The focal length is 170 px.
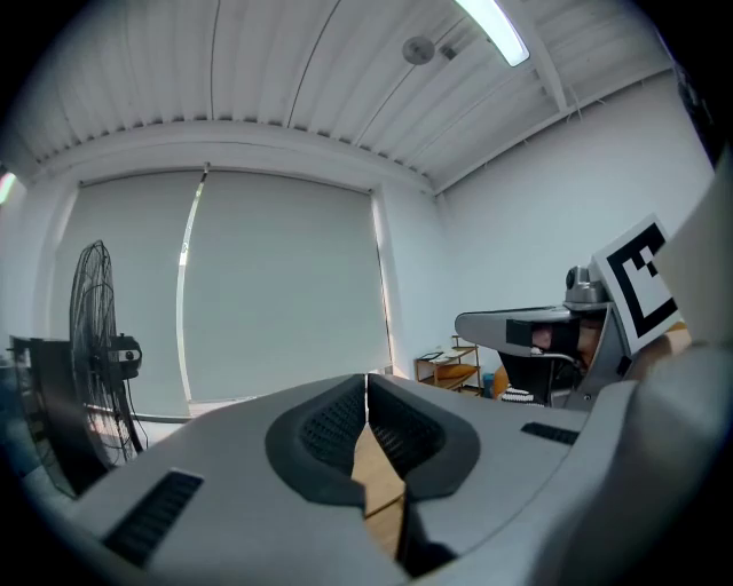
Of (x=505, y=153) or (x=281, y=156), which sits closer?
(x=281, y=156)

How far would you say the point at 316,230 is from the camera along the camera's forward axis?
1649mm

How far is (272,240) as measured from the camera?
141.3 cm

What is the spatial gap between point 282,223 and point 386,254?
1.109 metres

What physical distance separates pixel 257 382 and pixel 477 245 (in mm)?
2823

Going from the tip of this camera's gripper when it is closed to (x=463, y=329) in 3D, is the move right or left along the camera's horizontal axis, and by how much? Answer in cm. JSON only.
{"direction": "right", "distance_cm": 7.5}

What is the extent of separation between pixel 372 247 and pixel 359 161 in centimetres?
100.1

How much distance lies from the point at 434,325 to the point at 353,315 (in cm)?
94.6

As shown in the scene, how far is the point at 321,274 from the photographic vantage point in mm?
1592

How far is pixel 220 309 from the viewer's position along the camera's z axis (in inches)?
43.95

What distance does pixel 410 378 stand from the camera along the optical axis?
1592 mm

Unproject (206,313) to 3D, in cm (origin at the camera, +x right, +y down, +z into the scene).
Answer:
(-122.4, 18.7, 105.6)

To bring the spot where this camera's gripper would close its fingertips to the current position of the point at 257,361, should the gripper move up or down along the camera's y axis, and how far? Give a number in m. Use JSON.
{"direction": "down", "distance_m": 0.517}

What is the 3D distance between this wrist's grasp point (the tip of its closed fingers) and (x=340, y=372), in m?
1.577

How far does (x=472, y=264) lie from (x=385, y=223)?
1.299 metres

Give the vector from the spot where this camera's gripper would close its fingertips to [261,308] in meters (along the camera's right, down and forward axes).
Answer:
(-0.851, 0.106, 1.170)

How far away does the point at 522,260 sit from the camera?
5.167 feet

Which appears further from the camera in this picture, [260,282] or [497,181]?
[497,181]

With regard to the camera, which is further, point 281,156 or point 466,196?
point 466,196

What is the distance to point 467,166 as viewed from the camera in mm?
1849

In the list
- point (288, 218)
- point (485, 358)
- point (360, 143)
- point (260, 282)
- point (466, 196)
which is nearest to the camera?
point (260, 282)

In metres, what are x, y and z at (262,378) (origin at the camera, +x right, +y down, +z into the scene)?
(-0.818, 0.712, 1.173)

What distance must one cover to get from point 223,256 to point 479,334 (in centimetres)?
167.5

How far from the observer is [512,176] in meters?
1.537

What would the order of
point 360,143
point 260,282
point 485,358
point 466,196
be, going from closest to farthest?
point 260,282, point 360,143, point 485,358, point 466,196

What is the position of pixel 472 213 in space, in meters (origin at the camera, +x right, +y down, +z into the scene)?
(1.460, -1.037, 2.061)

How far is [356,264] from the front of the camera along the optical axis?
180.2 centimetres
